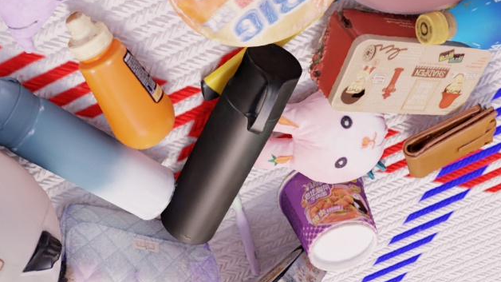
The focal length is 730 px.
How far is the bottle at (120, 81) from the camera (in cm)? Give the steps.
Opposite edges: (79, 11), (151, 147)
Real size: about 14.9 cm
Apparent size = sqrt((151 - 79)^2 + (147 - 11)^2) = 154 px
Depth = focal length * real size / apparent size = 730 * 14.9 / 154 = 70.6 cm
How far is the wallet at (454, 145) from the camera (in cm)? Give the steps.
Opposite edges: (406, 162), (495, 117)
Real size: about 11.4 cm
Apparent size = sqrt((495 - 406)^2 + (162 - 117)^2) = 100 px
Depth = focal length * real size / apparent size = 730 * 11.4 / 100 = 83.2 cm
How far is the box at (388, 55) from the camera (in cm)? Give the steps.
Opposite edges: (313, 55), (481, 77)
Real size: about 17.3 cm
Apparent size = sqrt((481 - 313)^2 + (77 - 55)^2) = 169 px
Depth = focal length * real size / apparent size = 730 * 17.3 / 169 = 74.7 cm
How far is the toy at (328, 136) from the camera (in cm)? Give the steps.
Opposite edges: (276, 125), (377, 163)
Real size: about 11.9 cm
Apparent size = sqrt((377 - 276)^2 + (163 - 125)^2) = 108 px
Depth = focal length * real size / apparent size = 730 * 11.9 / 108 = 80.4 cm
